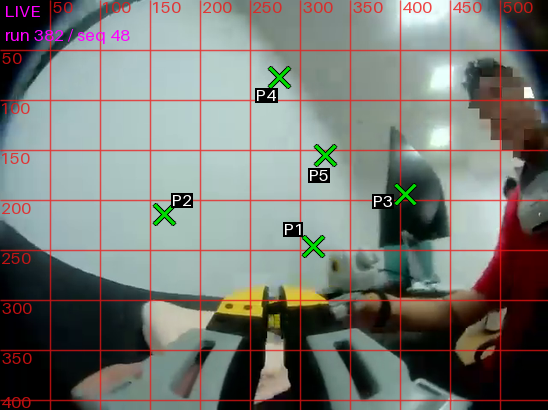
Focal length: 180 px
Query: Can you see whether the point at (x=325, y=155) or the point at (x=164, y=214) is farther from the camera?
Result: the point at (x=325, y=155)
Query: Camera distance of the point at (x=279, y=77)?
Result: about 105.6 centimeters
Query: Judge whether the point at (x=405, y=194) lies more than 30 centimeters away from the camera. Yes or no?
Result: yes
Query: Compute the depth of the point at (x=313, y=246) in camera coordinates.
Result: about 118.0 centimeters
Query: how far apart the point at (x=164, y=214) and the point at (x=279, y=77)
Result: about 116.8 centimeters
